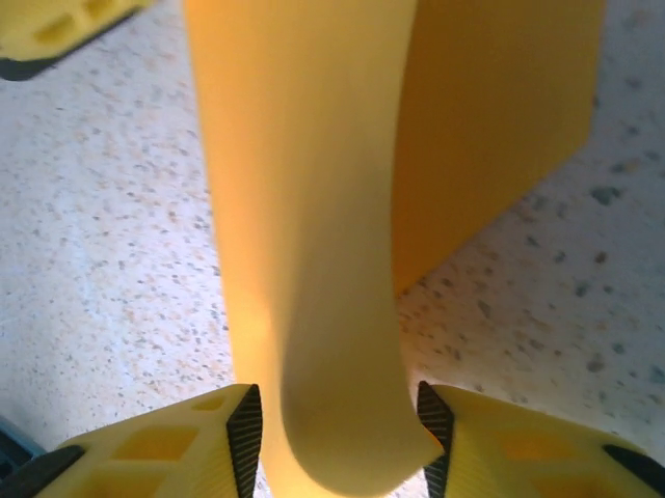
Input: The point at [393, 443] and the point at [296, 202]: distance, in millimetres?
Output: around 68 millimetres
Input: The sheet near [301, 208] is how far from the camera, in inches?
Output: around 4.2 inches
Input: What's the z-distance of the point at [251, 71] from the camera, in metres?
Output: around 0.103 metres
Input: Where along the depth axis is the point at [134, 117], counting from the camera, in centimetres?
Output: around 13.5 centimetres
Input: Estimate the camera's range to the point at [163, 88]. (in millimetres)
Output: around 124 millimetres
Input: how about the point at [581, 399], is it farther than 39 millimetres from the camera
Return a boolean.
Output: true
